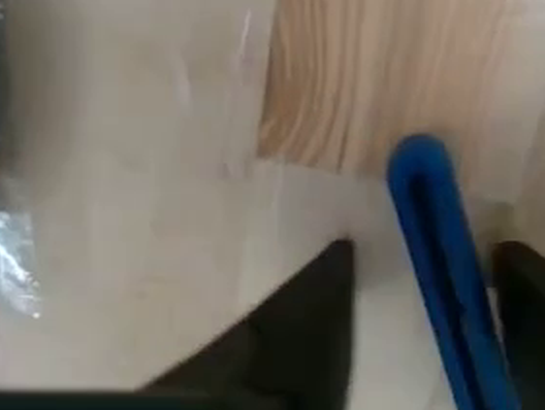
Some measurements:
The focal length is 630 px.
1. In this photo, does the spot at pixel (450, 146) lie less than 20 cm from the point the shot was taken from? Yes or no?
Yes.
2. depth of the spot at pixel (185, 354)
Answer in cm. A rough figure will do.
11 cm.
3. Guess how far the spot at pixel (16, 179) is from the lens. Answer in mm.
96 mm.
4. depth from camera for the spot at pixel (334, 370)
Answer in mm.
82 mm.
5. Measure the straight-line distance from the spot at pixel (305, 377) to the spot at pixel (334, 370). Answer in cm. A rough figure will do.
2 cm.
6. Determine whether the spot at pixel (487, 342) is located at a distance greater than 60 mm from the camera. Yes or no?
Yes.
